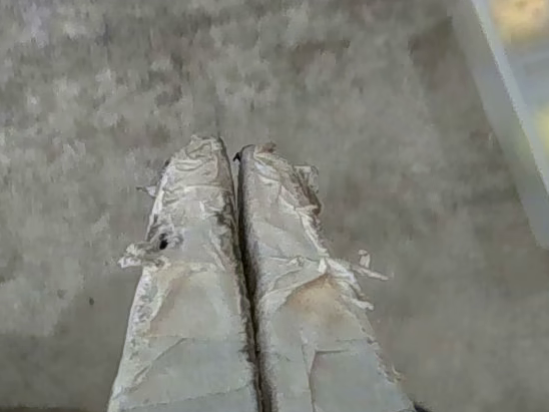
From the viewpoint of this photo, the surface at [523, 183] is 62.1 cm away.
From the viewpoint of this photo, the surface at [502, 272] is 62.8 cm away.
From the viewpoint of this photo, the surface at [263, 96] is 63.7 cm away.
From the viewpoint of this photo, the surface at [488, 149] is 64.4 cm away.
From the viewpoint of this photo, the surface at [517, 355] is 61.8 cm away.
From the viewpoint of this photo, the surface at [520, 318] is 62.3 cm away.
